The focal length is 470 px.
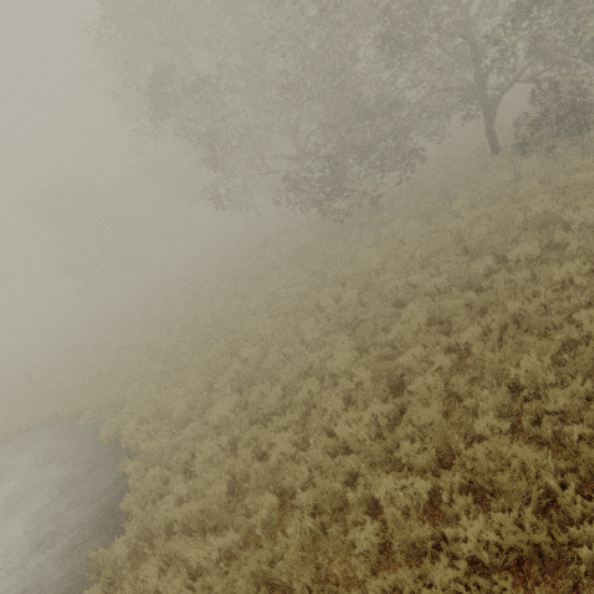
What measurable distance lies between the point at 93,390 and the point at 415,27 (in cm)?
1686

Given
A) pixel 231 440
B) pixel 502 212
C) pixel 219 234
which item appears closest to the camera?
pixel 231 440

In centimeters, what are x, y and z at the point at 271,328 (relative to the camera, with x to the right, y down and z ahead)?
(-86, 104, 1469)

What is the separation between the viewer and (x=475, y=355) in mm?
8508

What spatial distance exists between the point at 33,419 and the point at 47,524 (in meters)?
10.2

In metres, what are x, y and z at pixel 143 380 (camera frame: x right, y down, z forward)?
(-5.24, 2.84, 15.31)

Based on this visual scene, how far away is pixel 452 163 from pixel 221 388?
1807 centimetres

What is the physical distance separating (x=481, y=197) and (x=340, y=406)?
11.2 metres

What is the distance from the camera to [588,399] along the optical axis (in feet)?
22.3

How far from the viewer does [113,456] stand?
1192 cm

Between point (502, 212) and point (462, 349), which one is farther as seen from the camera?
point (502, 212)

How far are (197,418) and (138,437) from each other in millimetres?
1498

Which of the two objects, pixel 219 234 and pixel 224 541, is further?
pixel 219 234

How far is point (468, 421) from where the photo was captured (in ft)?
22.2

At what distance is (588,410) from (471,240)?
811 cm

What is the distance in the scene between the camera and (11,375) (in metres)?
29.1

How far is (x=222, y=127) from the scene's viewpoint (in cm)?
2256

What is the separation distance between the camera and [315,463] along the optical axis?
298 inches

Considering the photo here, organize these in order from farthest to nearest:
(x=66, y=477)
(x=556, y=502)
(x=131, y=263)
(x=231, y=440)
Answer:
(x=131, y=263) → (x=66, y=477) → (x=231, y=440) → (x=556, y=502)

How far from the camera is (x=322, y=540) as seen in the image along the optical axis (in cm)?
634

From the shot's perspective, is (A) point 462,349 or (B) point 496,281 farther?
(B) point 496,281

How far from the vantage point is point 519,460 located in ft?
19.1

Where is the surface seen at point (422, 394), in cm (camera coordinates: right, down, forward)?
(202, 163, 779)
